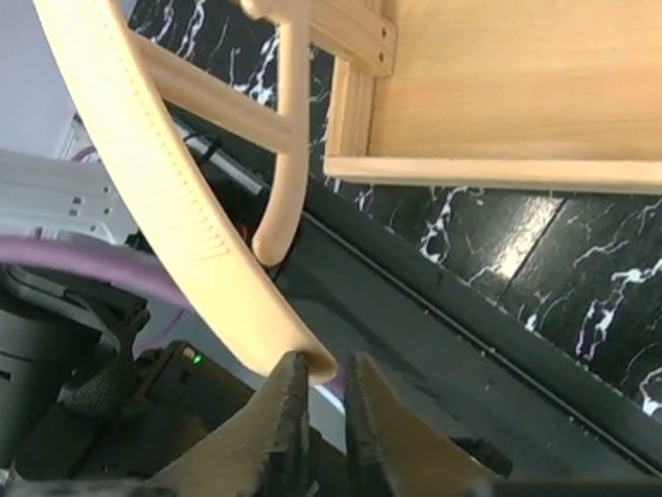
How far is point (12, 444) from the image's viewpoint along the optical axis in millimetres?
256

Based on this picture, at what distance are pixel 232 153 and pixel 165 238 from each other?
62.2 cm

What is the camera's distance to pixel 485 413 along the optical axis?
0.550 meters

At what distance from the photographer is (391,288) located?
61.0cm

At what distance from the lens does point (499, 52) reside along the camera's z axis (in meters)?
0.562

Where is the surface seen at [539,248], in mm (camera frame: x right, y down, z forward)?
(166, 0, 537)

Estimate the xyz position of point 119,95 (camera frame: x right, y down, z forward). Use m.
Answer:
(-0.037, -0.027, 0.120)

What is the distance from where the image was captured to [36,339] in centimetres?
24.7

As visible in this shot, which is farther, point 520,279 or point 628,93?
point 520,279

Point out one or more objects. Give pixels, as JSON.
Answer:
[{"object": "wooden hanger", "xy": [102, 79]}]

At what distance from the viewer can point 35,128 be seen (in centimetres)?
86.6

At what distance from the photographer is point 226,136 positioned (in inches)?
29.34

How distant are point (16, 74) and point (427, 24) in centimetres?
50.9

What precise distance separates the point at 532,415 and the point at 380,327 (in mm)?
153

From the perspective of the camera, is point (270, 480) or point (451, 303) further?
point (451, 303)

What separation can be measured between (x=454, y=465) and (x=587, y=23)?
517 mm

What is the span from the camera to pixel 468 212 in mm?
574

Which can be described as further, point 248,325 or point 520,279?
point 520,279
